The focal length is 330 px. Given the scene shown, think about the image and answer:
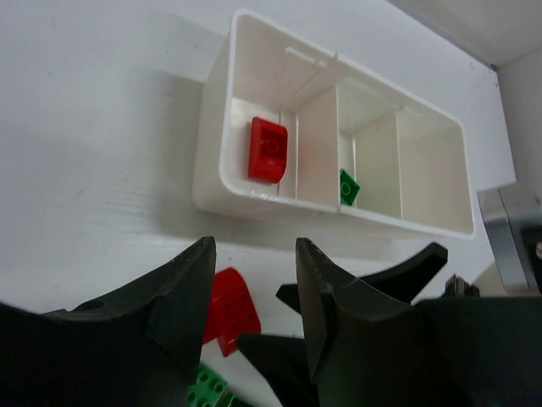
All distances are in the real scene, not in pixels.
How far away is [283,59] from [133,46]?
0.431ft

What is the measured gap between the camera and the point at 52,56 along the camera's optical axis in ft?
0.820

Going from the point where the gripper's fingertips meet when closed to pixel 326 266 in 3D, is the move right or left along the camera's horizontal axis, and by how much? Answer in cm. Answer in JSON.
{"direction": "right", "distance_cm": 2.3}

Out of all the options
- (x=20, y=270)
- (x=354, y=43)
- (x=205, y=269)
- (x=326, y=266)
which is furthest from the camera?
(x=354, y=43)

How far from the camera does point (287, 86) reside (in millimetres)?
319

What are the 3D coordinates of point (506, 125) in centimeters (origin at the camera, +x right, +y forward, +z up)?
(50.1, 70.1, 17.8)

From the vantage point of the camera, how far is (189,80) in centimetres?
30.9

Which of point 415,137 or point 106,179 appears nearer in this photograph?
point 106,179

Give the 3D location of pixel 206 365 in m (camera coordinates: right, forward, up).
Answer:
(-0.054, 0.268, -0.128)

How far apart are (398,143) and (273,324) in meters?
0.223

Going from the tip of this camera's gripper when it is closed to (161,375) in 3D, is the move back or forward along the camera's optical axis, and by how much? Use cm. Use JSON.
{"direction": "back", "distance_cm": 7.4}

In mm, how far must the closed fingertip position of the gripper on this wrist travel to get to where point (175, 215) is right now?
150

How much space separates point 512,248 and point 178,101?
271mm

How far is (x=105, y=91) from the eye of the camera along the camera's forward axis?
0.873 feet

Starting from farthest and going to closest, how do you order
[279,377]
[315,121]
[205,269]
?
[315,121], [279,377], [205,269]

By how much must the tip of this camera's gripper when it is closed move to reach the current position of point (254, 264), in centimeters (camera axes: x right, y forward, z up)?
(-1.1, 16.0, -3.6)

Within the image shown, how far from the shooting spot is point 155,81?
29.1cm

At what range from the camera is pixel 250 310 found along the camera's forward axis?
0.257m

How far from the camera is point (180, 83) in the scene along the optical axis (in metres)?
0.304

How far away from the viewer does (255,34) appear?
25.8 centimetres

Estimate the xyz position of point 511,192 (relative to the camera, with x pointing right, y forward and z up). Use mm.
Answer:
(109, 149, 7)

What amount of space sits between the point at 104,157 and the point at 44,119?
47mm

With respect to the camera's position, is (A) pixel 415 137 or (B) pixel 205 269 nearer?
(B) pixel 205 269

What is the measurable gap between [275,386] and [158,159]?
19.5 cm

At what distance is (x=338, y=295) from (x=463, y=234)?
31.3 cm

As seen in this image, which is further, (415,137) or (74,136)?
(415,137)

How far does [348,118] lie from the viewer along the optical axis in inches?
14.59
